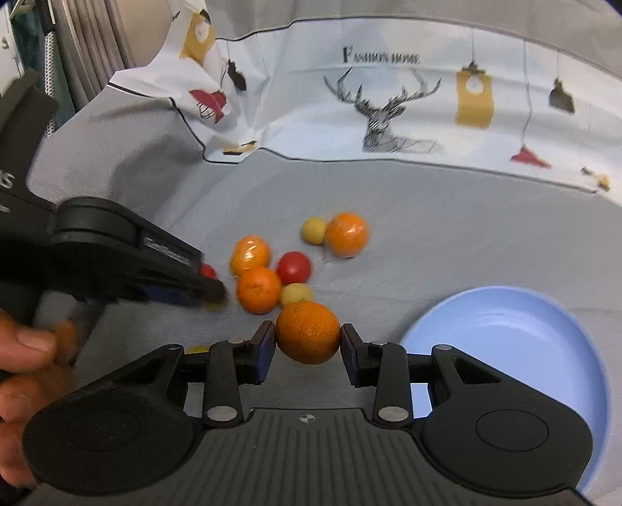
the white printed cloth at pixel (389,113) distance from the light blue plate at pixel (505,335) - 365 mm.
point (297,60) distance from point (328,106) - 98 mm.
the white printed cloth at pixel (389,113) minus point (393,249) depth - 134 mm.
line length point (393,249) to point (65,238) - 258 mm.
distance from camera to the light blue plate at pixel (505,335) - 191 mm.
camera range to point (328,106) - 440 mm.
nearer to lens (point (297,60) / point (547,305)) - Point (547,305).
